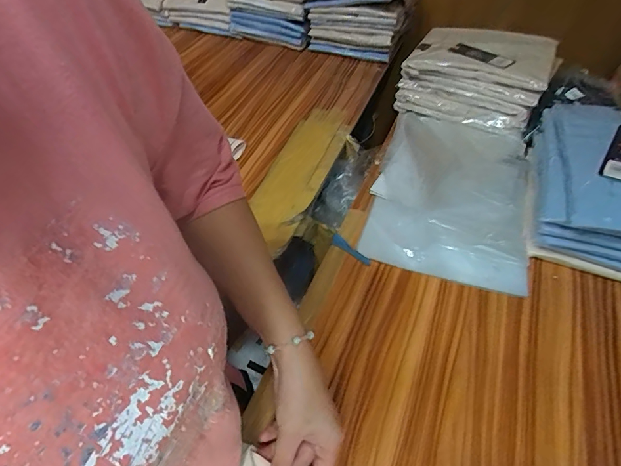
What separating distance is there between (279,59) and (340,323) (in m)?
0.847

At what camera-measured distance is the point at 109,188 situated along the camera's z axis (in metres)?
0.177

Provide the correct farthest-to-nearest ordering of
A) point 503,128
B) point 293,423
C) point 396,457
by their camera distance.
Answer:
point 503,128
point 396,457
point 293,423

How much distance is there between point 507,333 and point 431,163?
0.276 meters

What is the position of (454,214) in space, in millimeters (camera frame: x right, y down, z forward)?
(221, -29, 605)

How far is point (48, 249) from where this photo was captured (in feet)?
0.512

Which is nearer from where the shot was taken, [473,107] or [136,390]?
[136,390]

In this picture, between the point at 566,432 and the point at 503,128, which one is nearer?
the point at 566,432

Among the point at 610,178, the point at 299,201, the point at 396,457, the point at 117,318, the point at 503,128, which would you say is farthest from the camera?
the point at 503,128

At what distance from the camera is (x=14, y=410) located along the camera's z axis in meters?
0.150

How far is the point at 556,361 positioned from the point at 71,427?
0.492 m

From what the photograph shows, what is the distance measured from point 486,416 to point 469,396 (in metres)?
0.025

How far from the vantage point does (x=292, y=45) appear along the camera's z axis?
1057 millimetres

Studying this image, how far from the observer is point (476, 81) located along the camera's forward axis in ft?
2.396

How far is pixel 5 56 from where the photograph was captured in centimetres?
14.6

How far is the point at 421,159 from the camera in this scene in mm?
640

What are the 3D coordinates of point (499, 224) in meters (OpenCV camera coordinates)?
(0.280, -0.012, 0.583)

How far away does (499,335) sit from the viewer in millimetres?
488

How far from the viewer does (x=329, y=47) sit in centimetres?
101.9

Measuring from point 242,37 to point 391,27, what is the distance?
416mm

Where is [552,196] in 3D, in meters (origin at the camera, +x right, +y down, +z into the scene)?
(0.331, -0.050, 0.539)

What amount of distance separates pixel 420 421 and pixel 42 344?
0.391m

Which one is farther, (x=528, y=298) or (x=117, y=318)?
(x=528, y=298)
